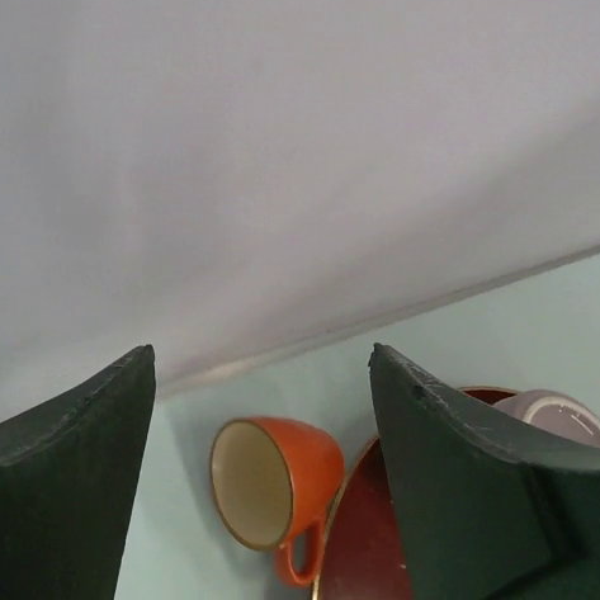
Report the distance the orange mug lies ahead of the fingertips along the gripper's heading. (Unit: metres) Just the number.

0.011

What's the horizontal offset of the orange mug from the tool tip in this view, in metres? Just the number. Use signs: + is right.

0.006

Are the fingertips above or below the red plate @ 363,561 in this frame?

above

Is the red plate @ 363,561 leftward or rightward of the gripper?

right

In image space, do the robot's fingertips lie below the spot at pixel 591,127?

yes

